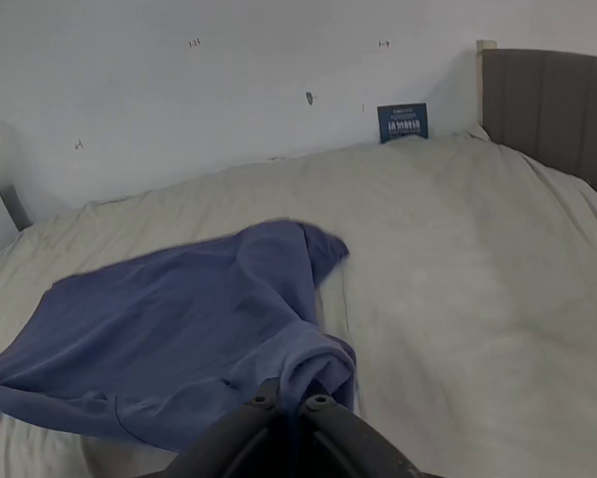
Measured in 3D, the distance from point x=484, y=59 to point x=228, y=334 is 1.022 metres.
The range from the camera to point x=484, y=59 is 0.694 metres.
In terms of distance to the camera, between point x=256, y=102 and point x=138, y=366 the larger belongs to point x=256, y=102.
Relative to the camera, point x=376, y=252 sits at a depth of 0.406 metres.
